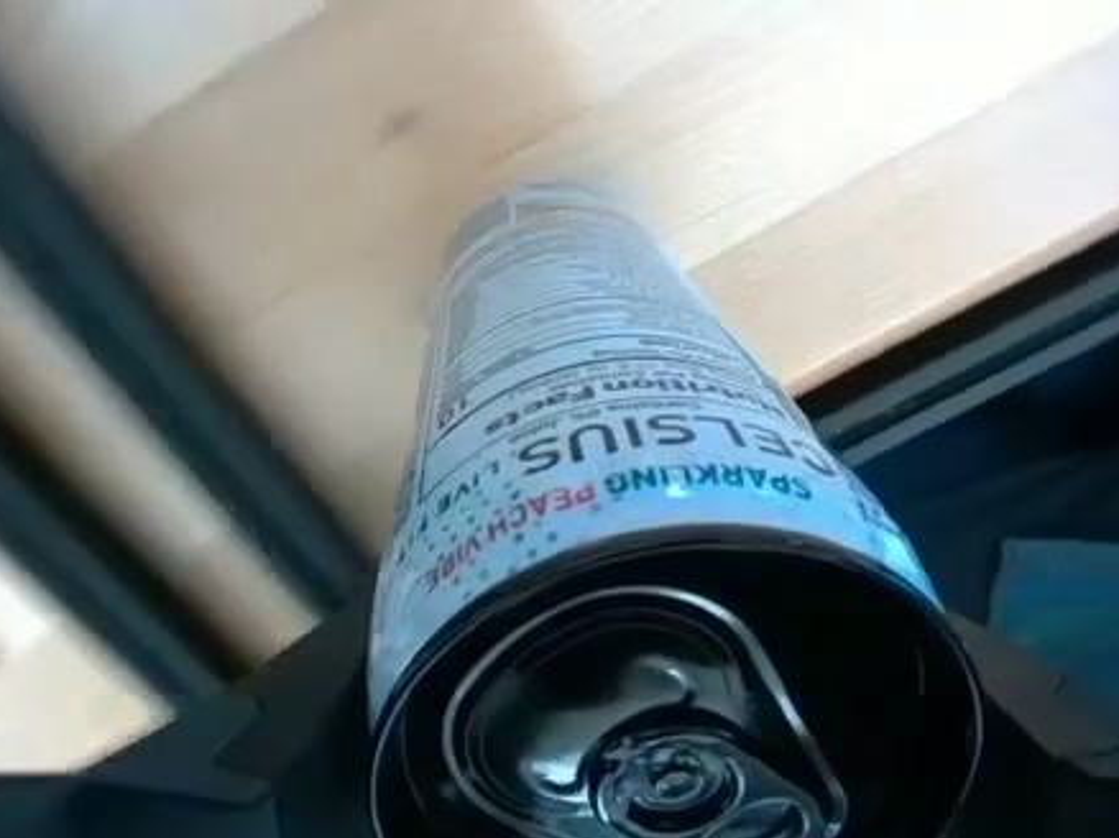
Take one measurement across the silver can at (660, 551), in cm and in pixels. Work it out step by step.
Actual size ≈ 4.8 cm
Opposite edges: (389, 551), (913, 551)
Size in the image = 913 - 389 = 524 px
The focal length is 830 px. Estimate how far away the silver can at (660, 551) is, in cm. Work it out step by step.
Depth = focal length * actual size / size in the image = 830 * 4.8 / 524 = 7.6 cm
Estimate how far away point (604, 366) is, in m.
0.088
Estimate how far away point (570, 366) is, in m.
0.089
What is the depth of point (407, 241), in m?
0.213
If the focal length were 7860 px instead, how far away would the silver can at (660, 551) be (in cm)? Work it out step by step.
Depth = focal length * actual size / size in the image = 7860 * 4.8 / 524 = 72.0 cm
